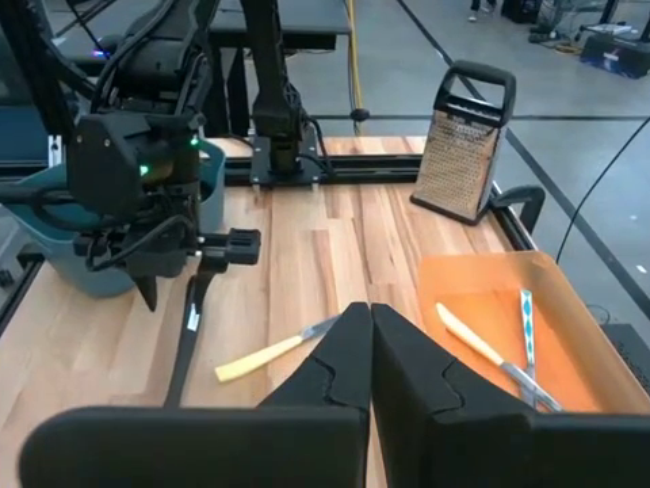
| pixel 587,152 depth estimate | 273 cm |
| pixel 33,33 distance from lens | 62 cm |
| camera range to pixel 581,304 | 53 cm |
